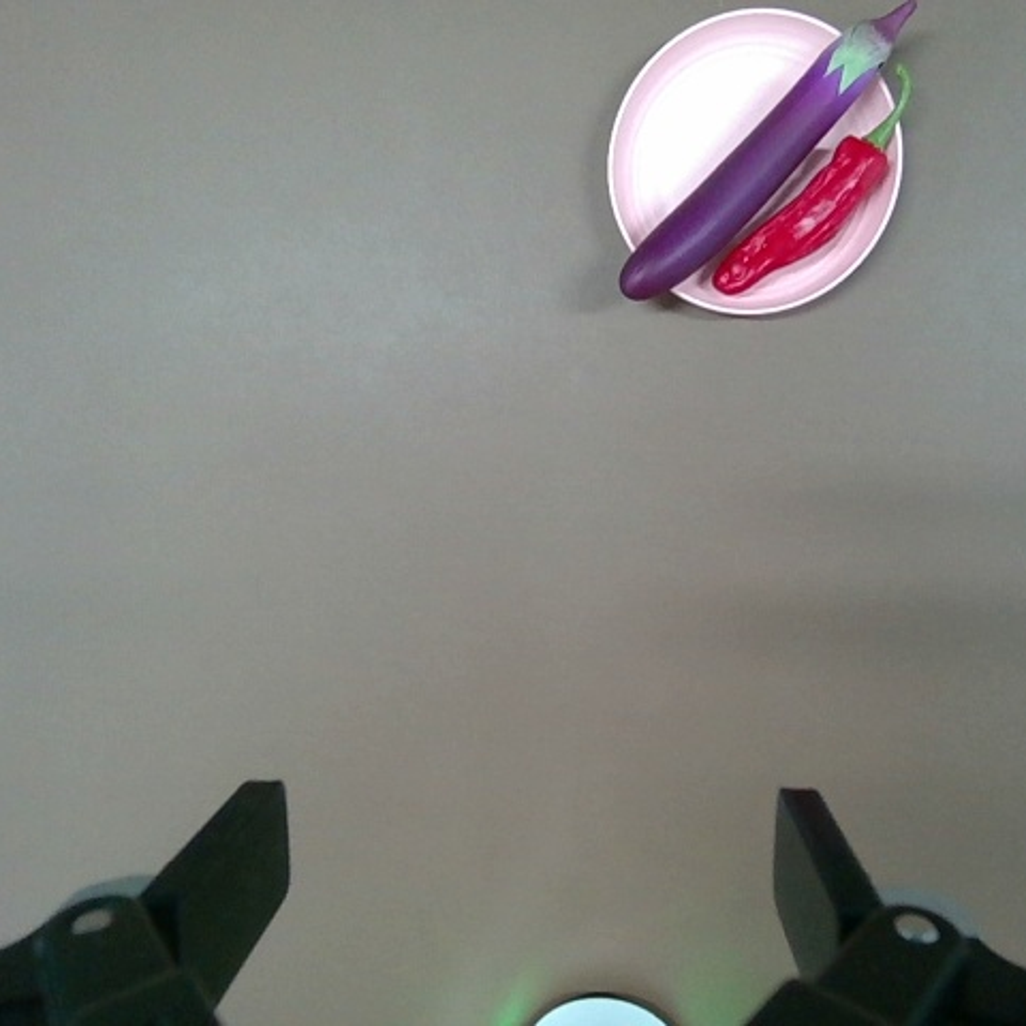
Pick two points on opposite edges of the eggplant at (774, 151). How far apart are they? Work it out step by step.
Physical size ≈ 3.6 cm
Endpoints: (753, 131), (794, 169)
Size in pixels = √((794 - 753)² + (169 - 131)²) = 56 px
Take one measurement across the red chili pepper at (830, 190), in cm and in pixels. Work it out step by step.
Physical size ≈ 15.6 cm
Endpoints: (740, 291), (903, 110)
Size in pixels = √((903 - 740)² + (291 - 110)²) = 244 px
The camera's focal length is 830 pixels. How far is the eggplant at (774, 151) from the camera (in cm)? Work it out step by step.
Distance from the camera = focal length · physical size / size in pixels = 830 · 3.6 / 56 = 53.4 cm
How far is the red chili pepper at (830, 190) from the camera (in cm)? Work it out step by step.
Distance from the camera = focal length · physical size / size in pixels = 830 · 15.6 / 244 = 53.1 cm
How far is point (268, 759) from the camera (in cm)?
68.9
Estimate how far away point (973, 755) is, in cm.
64.8
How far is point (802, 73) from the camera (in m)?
0.565
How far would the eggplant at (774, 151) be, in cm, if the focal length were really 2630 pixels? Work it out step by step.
Distance from the camera = focal length · physical size / size in pixels = 2630 · 3.6 / 56 = 169.1 cm
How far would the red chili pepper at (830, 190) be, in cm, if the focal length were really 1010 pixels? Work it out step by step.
Distance from the camera = focal length · physical size / size in pixels = 1010 · 15.6 / 244 = 64.6 cm
